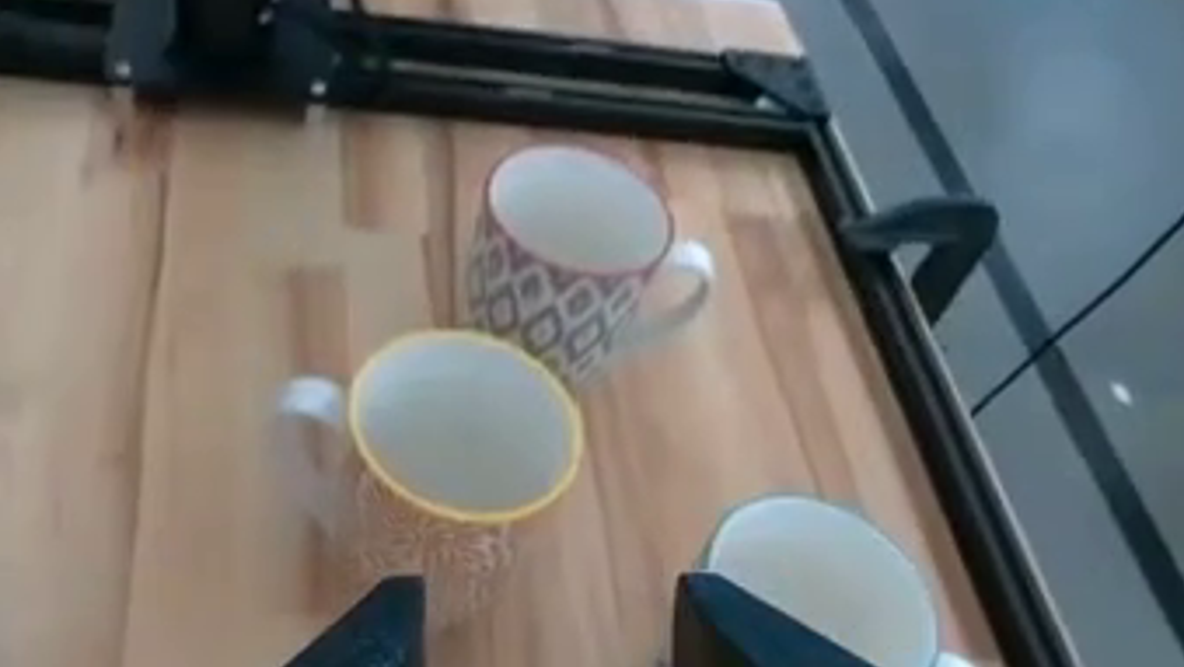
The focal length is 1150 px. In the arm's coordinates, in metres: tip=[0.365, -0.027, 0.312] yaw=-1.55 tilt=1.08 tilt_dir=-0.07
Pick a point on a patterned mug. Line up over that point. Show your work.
Patterned mug: pixel (578, 228)
Where the gripper would land: below the picture
Error right in the picture ~ 0.083 m
Error up in the picture ~ 0.346 m
Picture right, in the arm's axes = (cos(yaw), sin(yaw)) = (cos(-1.55), sin(-1.55)) = (0.021, -1.000)
Picture up, in the arm's axes = (-sin(yaw), cos(yaw)) = (1.000, 0.021)
Move = error right * picture right + error up * picture up = 0.083 * (0.021, -1.000) + 0.346 * (1.000, 0.021) = (0.348, -0.076) m
New position = tip + move = (0.365, -0.027) + (0.348, -0.076) = (0.713, -0.103) m
Length of the move = sqrt(0.348**2 + (-0.076)**2) = 0.356 m
Lined up already (within 0.02 m)? 0.356 >= 0.02, so no
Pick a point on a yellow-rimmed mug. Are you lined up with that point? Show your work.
Yellow-rimmed mug: pixel (466, 434)
Where the gripper would land: below the picture
Error right in the picture ~ 0.035 m
Error up in the picture ~ 0.225 m
Picture right, in the arm's axes = (cos(yaw), sin(yaw)) = (cos(-1.55), sin(-1.55)) = (0.021, -1.000)
Picture up, in the arm's axes = (-sin(yaw), cos(yaw)) = (1.000, 0.021)
Move = error right * picture right + error up * picture up = 0.035 * (0.021, -1.000) + 0.225 * (1.000, 0.021) = (0.226, -0.030) m
New position = tip + move = (0.365, -0.027) + (0.226, -0.030) = (0.591, -0.057) m
Length of the move = sqrt(0.226**2 + (-0.030)**2) = 0.228 m
Lined up (within 0.02 m)? 0.228 >= 0.02, so no
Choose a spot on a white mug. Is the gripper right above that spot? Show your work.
White mug: pixel (832, 591)
Where the gripper would land: below the picture
Error right in the picture ~ 0.168 m
Error up in the picture ~ 0.168 m
Picture right, in the arm's axes = (cos(yaw), sin(yaw)) = (cos(-1.55), sin(-1.55)) = (0.021, -1.000)
Picture up, in the arm's axes = (-sin(yaw), cos(yaw)) = (1.000, 0.021)
Move = error right * picture right + error up * picture up = 0.168 * (0.021, -1.000) + 0.168 * (1.000, 0.021) = (0.172, -0.164) m
New position = tip + move = (0.365, -0.027) + (0.172, -0.164) = (0.537, -0.191) m
Length of the move = sqrt(0.172**2 + (-0.164)**2) = 0.238 m
Lined up (within 0.02 m)? 0.238 >= 0.02, so no
